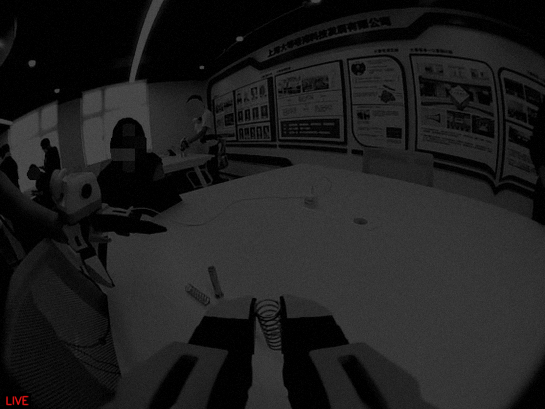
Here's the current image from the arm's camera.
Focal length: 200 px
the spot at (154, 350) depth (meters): 0.18
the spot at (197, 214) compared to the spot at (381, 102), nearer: spot at (197, 214)
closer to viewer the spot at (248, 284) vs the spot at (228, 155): spot at (248, 284)
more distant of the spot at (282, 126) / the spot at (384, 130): spot at (282, 126)
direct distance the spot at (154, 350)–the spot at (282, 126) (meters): 3.07
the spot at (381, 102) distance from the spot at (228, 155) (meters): 3.40
